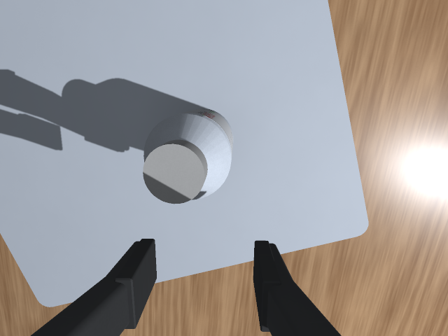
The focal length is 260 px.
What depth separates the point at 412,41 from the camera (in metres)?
0.208

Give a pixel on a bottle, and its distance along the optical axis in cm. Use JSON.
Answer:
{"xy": [187, 156], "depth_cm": 12.4}

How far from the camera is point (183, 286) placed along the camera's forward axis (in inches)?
10.93

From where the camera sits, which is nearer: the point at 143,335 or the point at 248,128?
the point at 248,128

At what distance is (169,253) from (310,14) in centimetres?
24.9

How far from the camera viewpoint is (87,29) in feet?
0.714

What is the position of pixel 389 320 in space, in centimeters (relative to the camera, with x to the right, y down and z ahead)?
(17.3, 15.9, 27.5)

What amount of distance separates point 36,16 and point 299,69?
222mm

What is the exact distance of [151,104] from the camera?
0.756ft

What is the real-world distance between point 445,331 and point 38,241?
433mm

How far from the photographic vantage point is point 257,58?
21.7 cm

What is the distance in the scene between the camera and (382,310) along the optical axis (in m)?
0.273

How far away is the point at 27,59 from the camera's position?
0.226m

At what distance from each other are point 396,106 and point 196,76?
16.9 centimetres

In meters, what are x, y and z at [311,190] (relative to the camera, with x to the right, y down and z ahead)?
(0.081, 0.021, 0.243)

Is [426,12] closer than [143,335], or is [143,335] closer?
[426,12]

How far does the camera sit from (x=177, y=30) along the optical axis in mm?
214

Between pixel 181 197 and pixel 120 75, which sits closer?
pixel 181 197
